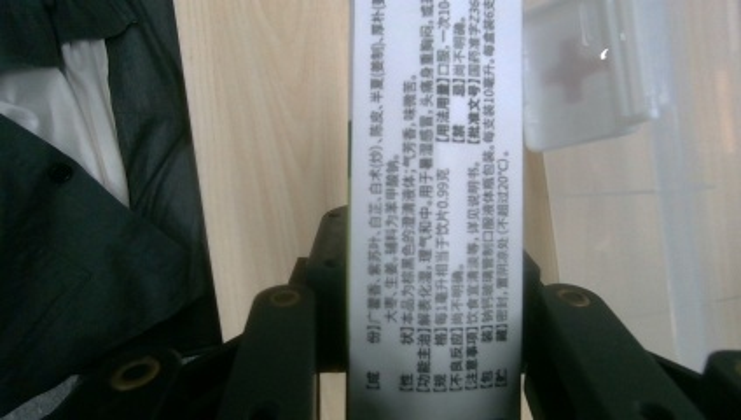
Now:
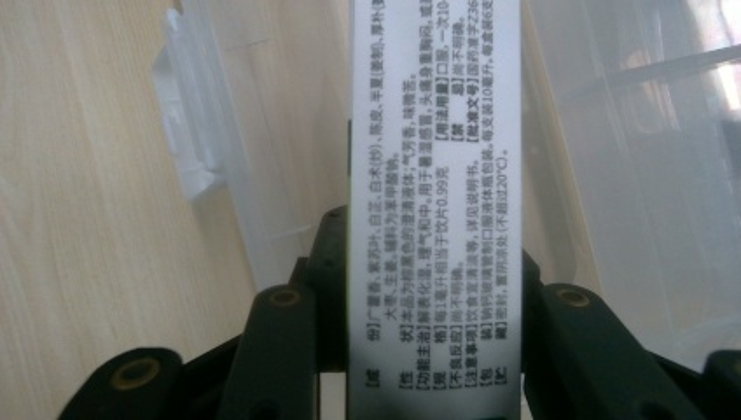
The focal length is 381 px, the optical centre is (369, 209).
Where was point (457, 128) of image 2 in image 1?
moved
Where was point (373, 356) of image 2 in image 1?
moved
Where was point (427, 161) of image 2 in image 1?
moved
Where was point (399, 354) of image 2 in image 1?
moved
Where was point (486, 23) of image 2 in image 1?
moved
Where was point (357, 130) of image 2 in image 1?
moved
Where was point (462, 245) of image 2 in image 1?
moved
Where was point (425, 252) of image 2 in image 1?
moved
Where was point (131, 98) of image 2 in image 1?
hidden
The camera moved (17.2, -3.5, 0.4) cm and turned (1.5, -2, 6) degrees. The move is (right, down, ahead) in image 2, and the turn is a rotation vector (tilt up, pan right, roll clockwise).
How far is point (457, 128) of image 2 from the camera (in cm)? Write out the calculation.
Match in image 1: it moved, so can't triangulate
Estimated depth ≈ 6.8 cm
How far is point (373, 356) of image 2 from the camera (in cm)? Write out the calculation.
Match in image 1: it moved, so can't triangulate
Estimated depth ≈ 6.7 cm
